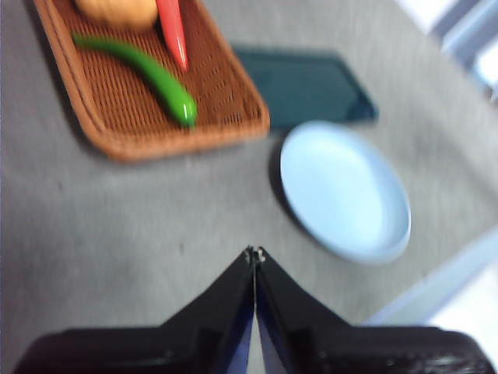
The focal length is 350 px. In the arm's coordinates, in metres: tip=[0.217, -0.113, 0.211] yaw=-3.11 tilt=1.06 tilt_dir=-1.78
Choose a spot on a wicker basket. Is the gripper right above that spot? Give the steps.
Wicker basket: pixel (233, 108)
Going straight down, the gripper lands at: (154, 364)
Gap right in the image ≈ 0.036 m
Gap up in the image ≈ 0.265 m
Image right, in the arm's axes = (cos(yaw), sin(yaw)) = (cos(-3.11), sin(-3.11)) = (-1.000, -0.032)
Image up, in the arm's axes = (-sin(yaw), cos(yaw)) = (0.032, -1.000)
Move = gap right × image right + gap up × image up = 0.036 × (-1.000, -0.032) + 0.265 × (0.032, -1.000) = (-0.028, -0.266) m
Target = tip + move = (0.217, -0.113) + (-0.028, -0.266) = (0.189, -0.379) m
Distance to move = √((-0.028)² + (-0.266)²) = 0.267 m
Lined up (within 0.02 m)? 0.267 ≥ 0.02, so no
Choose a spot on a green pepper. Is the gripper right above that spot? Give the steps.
Green pepper: pixel (149, 73)
Going straight down, the gripper lands at: (154, 364)
Gap right in the image ≈ -0.062 m
Gap up in the image ≈ 0.275 m
Image right, in the arm's axes = (cos(yaw), sin(yaw)) = (cos(-3.11), sin(-3.11)) = (-1.000, -0.032)
Image up, in the arm's axes = (-sin(yaw), cos(yaw)) = (0.032, -1.000)
Move = gap right × image right + gap up × image up = -0.062 × (-1.000, -0.032) + 0.275 × (0.032, -1.000) = (0.071, -0.273) m
Target = tip + move = (0.217, -0.113) + (0.071, -0.273) = (0.288, -0.386) m
Distance to move = √(0.071² + (-0.273)²) = 0.282 m
Lined up (within 0.02 m)? 0.282 ≥ 0.02, so no
